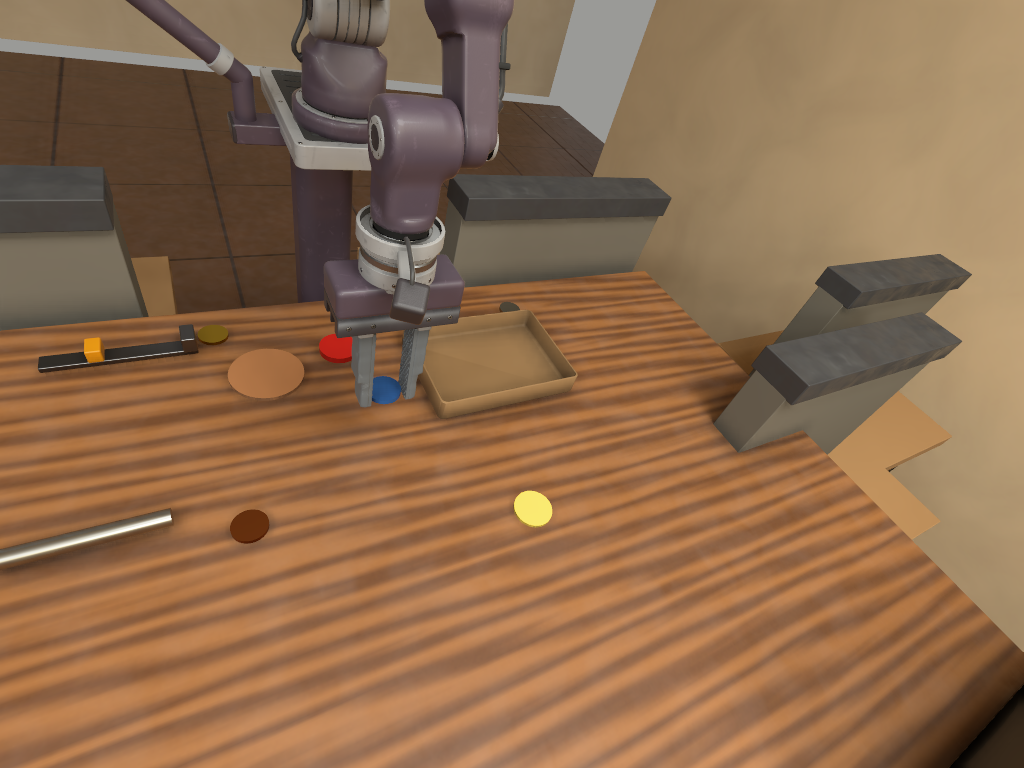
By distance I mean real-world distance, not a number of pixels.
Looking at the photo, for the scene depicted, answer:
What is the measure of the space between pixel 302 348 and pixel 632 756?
61.4cm

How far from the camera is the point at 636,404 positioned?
814 millimetres

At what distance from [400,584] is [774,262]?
190.4cm

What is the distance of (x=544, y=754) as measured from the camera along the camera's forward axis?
0.461 meters

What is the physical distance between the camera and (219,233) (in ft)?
6.710

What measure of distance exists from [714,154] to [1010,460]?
1.421m

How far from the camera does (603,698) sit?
0.505 meters

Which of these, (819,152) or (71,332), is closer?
(71,332)

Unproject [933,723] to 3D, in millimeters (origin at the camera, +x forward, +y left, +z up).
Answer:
(569, -460, -371)

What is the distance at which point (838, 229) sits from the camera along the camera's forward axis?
173.2 cm

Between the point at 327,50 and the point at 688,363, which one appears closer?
the point at 327,50

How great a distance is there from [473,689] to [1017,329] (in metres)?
1.707

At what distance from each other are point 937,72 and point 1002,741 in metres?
1.665

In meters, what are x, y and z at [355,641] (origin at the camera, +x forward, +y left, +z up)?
(0.487, 0.146, -0.241)

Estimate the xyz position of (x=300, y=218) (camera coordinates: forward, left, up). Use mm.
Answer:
(870, 353, 276)

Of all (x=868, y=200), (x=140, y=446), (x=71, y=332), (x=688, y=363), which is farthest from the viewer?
(x=868, y=200)

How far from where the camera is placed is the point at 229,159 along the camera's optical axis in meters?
2.446

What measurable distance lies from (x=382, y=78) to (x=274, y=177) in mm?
2105

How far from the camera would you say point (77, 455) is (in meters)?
0.545

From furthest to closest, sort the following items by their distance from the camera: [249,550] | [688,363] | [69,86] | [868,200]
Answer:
1. [69,86]
2. [868,200]
3. [688,363]
4. [249,550]

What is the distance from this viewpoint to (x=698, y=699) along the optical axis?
20.70 inches

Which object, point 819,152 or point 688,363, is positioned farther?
point 819,152

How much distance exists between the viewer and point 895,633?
637 millimetres
